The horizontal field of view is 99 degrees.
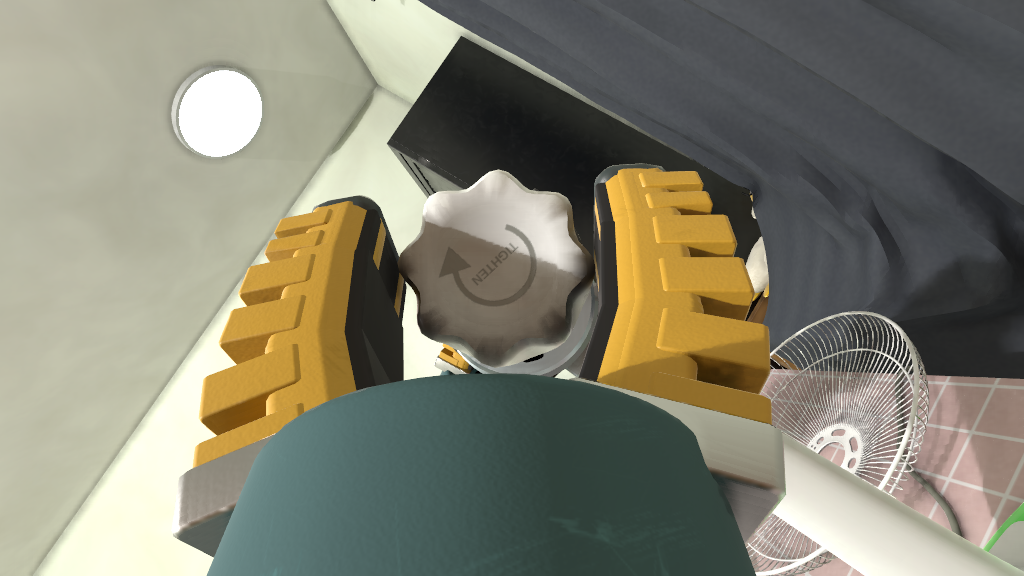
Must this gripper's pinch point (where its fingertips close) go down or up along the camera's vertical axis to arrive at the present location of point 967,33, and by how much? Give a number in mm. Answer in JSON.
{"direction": "up", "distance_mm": 291}

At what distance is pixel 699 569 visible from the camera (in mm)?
39

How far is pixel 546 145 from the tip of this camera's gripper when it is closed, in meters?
1.26

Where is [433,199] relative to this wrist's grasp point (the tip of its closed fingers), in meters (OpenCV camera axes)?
(-0.015, -0.013, -0.004)

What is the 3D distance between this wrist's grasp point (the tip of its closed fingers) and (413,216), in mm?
2103

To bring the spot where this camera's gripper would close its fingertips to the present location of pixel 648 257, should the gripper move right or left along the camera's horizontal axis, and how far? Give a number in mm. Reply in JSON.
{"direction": "right", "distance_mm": 31}

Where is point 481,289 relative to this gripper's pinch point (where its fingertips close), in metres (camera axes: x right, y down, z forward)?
(-0.002, 0.010, -0.007)

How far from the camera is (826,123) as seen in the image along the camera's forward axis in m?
0.69

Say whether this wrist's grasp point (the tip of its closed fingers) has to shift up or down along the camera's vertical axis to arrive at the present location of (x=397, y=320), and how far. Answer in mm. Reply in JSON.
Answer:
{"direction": "down", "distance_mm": 18}

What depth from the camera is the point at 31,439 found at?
163.6cm

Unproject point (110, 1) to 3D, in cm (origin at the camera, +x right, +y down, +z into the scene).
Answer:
(-105.6, -75.4, 115.0)

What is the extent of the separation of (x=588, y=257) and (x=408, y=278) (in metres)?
0.05

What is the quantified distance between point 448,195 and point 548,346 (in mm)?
48

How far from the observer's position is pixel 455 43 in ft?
4.76

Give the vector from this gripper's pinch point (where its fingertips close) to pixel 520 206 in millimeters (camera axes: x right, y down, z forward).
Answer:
(7, -11, -6)

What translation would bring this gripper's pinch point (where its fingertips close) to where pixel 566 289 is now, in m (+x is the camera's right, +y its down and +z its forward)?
(0.019, 0.010, -0.009)

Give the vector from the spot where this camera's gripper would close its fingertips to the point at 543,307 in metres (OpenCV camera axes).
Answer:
(0.013, 0.015, -0.010)

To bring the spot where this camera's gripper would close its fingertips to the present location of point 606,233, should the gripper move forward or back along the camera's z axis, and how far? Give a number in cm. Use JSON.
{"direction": "back", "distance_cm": 2.4}

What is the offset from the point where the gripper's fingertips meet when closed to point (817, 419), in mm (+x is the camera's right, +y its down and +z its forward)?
(419, 188, 474)

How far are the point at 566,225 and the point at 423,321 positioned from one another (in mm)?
43
